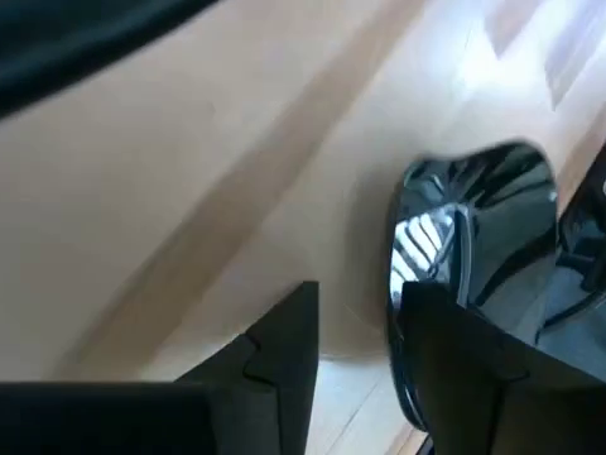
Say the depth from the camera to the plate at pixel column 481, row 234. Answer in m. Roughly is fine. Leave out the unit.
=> 0.13
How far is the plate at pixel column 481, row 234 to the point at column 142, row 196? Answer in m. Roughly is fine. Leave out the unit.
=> 0.10
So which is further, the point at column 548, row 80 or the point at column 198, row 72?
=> point at column 548, row 80
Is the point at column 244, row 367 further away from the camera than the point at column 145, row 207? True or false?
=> False
